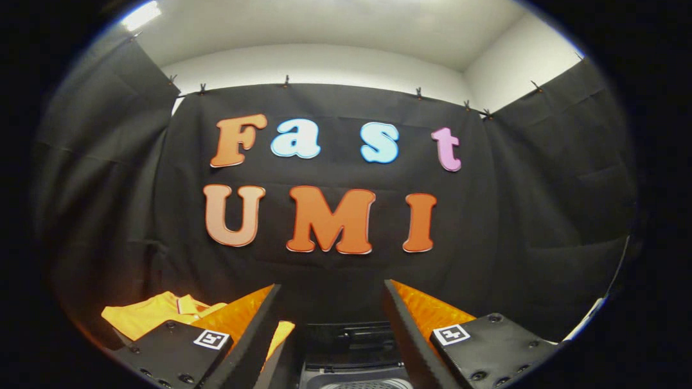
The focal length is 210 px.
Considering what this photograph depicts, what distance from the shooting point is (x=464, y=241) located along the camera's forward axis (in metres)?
1.111

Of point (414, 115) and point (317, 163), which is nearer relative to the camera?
point (317, 163)

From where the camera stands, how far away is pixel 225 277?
0.882 m

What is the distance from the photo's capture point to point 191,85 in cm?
135.7

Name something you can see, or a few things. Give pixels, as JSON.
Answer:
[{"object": "yellow-orange garment", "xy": [157, 313]}]

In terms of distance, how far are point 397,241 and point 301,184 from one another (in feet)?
1.970

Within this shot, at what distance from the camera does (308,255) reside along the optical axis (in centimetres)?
96.5

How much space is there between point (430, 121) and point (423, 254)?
39.73 inches

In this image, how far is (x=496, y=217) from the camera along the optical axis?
1204 mm

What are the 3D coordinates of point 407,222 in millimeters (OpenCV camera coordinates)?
(329, 168, 1079)

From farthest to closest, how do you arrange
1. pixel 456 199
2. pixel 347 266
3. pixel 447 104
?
pixel 447 104, pixel 456 199, pixel 347 266

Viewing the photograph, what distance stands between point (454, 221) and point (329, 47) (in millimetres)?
2213

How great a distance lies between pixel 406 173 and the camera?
115.0 centimetres

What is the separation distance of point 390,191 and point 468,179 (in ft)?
1.944

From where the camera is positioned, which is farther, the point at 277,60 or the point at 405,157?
the point at 277,60

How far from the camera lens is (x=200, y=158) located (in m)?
1.025

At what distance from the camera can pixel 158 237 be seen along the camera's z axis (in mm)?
814

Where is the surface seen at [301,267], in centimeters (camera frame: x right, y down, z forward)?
(-21.4, 40.4, 94.5)
